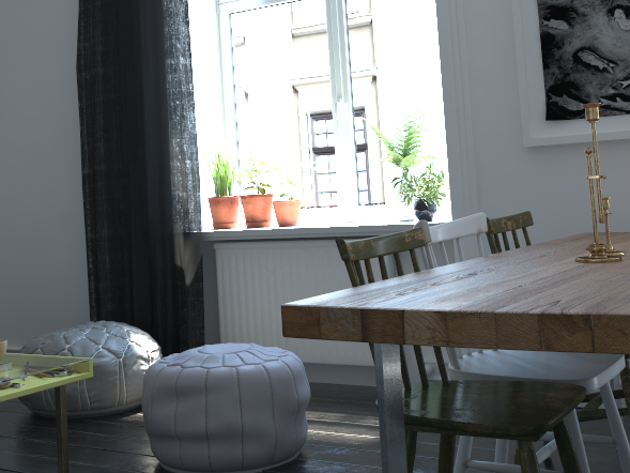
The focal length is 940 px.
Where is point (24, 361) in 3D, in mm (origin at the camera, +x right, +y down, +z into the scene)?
(-2858, 1217, 9316)

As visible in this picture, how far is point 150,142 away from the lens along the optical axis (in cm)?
490

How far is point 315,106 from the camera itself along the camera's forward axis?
512 centimetres

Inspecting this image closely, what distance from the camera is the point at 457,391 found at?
2327 mm

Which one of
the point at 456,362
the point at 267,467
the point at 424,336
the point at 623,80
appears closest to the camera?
the point at 424,336

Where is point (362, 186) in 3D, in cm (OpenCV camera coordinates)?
(25, -27, 501)

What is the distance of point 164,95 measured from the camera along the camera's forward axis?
4.88 m

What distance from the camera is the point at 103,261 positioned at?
5.09 meters

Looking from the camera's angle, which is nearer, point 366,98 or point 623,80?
point 623,80

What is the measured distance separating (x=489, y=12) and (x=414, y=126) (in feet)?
2.93

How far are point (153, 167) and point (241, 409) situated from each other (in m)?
1.98

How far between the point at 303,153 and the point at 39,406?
6.29 feet

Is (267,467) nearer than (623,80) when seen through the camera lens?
Yes

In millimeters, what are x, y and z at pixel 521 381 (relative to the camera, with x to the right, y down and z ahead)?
(502, 348, 2403)

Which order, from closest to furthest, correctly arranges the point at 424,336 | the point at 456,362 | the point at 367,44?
the point at 424,336 → the point at 456,362 → the point at 367,44

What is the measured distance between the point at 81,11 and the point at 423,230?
3.27 metres

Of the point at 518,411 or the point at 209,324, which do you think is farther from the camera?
the point at 209,324

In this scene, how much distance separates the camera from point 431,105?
15.7 feet

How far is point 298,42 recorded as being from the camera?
5.15m

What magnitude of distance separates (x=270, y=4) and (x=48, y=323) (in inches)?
89.5

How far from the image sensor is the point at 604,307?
162 centimetres

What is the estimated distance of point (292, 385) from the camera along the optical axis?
338 centimetres

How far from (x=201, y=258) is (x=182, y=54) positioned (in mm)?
1058
